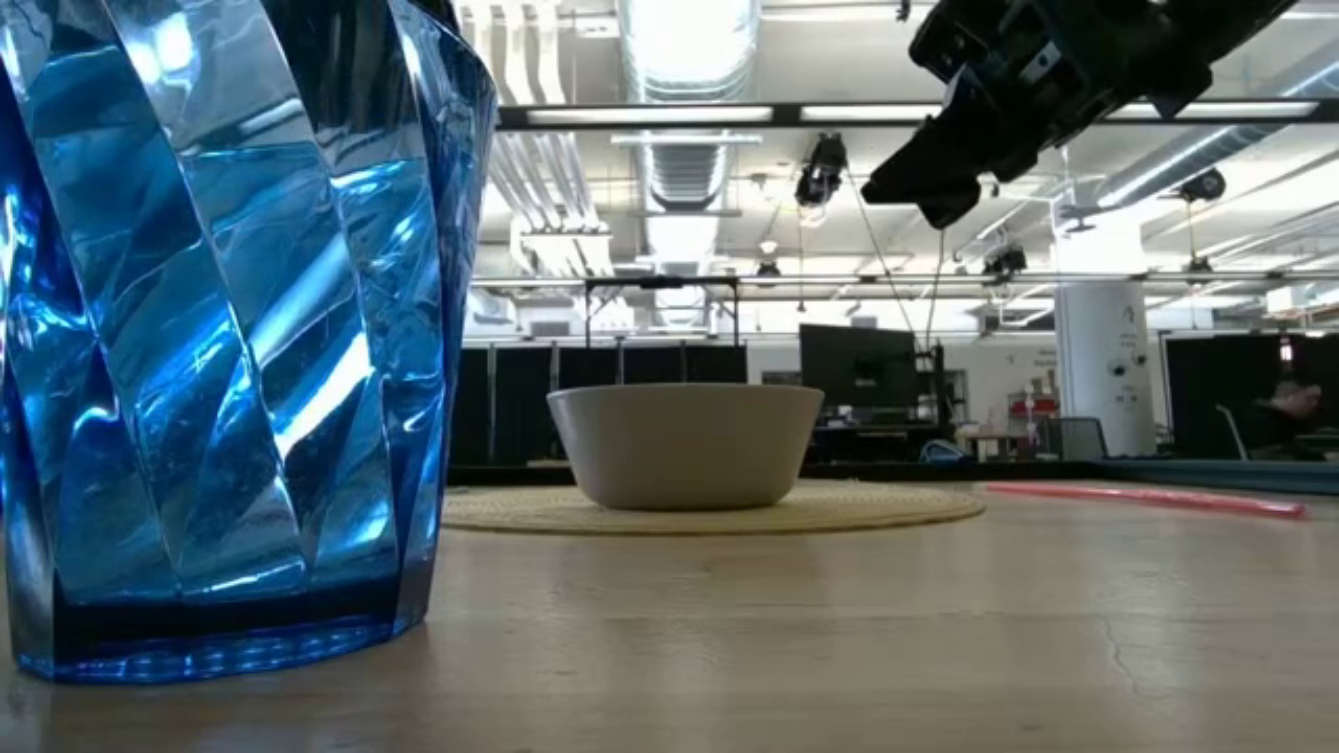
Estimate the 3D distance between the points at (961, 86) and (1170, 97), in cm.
15.6
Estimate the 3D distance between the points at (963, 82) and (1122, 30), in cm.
10.9
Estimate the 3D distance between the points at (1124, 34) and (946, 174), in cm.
13.7
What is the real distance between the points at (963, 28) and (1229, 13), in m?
0.150
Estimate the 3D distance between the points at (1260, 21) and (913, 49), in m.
0.201
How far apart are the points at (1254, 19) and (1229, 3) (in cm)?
2.0
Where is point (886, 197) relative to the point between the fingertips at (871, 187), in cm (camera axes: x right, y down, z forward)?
1.1, 0.4, 0.8
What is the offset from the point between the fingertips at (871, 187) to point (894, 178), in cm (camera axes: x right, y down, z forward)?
0.9, -0.1, -1.3
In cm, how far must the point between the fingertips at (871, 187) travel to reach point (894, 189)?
1.9
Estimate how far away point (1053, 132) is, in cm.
39.0
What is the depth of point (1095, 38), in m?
0.322
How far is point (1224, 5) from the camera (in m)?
0.394
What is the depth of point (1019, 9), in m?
0.338
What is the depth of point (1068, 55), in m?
0.326
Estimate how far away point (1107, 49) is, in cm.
32.1
